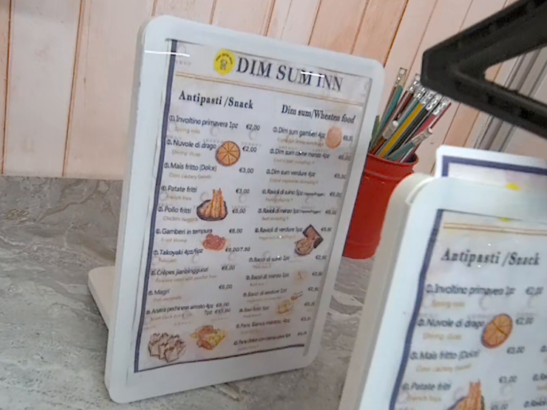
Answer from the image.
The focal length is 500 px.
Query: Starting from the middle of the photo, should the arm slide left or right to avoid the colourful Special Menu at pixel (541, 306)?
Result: left
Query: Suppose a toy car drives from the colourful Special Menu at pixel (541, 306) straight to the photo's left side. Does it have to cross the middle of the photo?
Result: yes
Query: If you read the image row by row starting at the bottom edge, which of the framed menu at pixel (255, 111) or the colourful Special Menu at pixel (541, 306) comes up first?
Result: the colourful Special Menu
